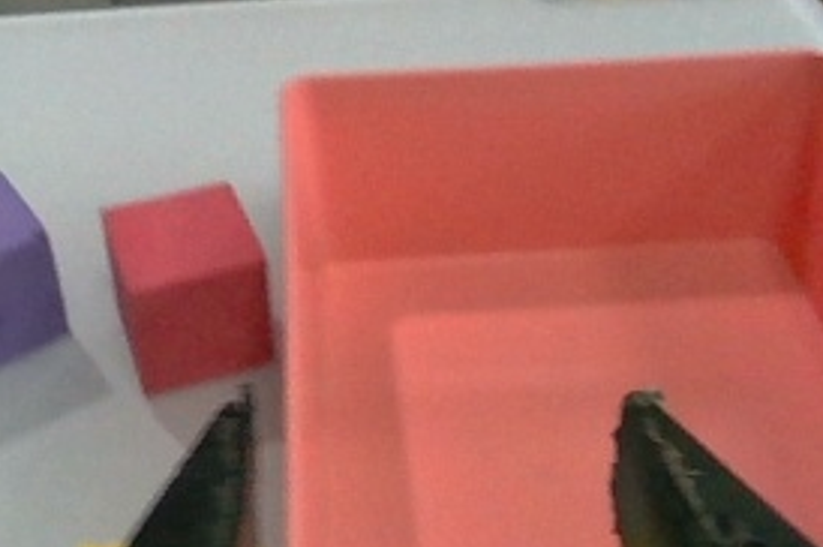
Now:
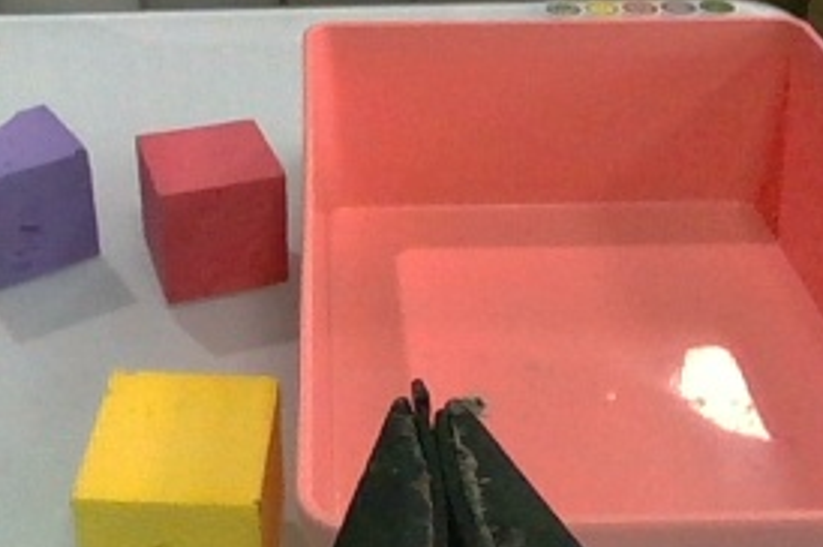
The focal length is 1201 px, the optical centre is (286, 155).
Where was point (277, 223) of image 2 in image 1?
[258, 301]
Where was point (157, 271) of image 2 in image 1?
[133, 355]
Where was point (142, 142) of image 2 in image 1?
[108, 217]
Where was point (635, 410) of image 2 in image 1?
hidden
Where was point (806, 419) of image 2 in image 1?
out of view
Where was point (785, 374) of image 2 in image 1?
[817, 466]
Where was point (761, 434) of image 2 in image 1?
out of view
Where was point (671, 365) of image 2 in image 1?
hidden
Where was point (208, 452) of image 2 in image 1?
out of view
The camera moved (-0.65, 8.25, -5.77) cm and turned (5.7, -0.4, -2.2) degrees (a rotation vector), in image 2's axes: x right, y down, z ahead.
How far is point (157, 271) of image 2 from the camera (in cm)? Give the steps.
Same point in image 1: (133, 355)
Lens distortion: small
Corrected for the turn = (133, 355) rotated by (-5.7, 0.4, 2.2) degrees = (128, 474)
Parallax in y = 474 - 271 = 203 px
Pixels from centre = 474 - 155 = 319 px
Depth = (focal length × move down - pixels from centre × move ahead) / parallax = (1201 × 8.25 - 319 × (-5.77)) / 203 = (9908.25 - (-1840.63)) / 203 = 11748.88 / 203 = 57.9 cm
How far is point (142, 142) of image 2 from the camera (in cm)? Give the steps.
Same point in image 1: (108, 217)
Lens distortion: small
Corrected for the turn = (108, 217) rotated by (-5.7, 0.4, 2.2) degrees = (110, 331)
Parallax in y = 331 - 142 = 189 px
Pixels from centre = 331 - 155 = 176 px
Depth = (focal length × move down - pixels from centre × move ahead) / parallax = (1201 × 8.25 - 176 × (-5.77)) / 189 = (9908.25 - (-1015.52)) / 189 = 10923.77 / 189 = 57.8 cm
